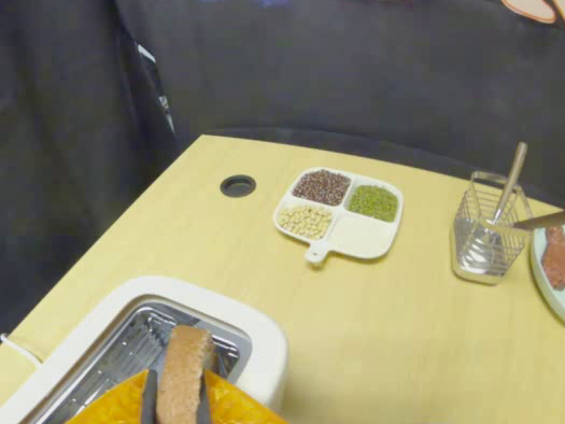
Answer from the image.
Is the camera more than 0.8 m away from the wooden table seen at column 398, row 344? no
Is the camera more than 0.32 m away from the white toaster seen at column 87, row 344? no
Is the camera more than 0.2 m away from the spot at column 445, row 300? yes
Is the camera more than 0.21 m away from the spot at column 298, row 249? yes
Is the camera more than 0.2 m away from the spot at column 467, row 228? yes
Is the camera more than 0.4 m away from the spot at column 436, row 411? no
